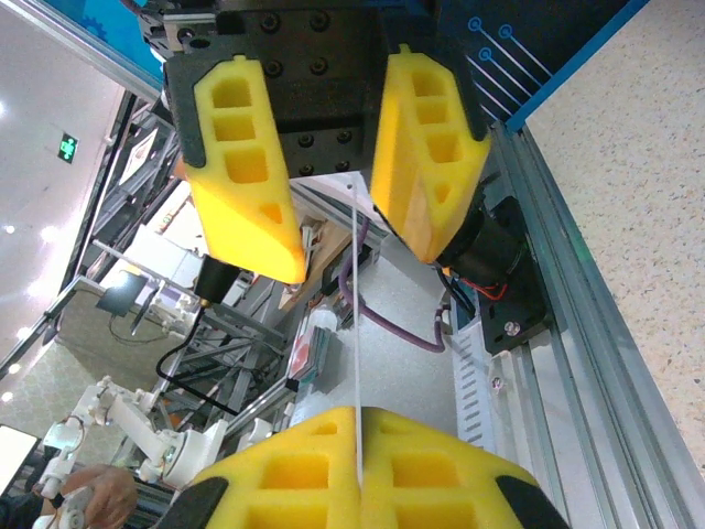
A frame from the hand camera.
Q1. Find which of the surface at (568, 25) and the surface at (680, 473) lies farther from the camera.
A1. the surface at (568, 25)

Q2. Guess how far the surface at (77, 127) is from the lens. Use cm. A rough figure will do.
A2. 380 cm

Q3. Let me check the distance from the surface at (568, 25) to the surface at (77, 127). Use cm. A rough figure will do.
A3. 434 cm

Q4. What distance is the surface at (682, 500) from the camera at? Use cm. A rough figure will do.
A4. 23 cm

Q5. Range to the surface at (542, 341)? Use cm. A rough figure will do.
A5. 36 cm

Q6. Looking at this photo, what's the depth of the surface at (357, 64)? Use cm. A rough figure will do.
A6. 15 cm

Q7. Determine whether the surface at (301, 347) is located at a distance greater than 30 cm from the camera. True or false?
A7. true

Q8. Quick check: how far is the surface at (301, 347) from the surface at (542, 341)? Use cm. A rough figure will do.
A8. 48 cm

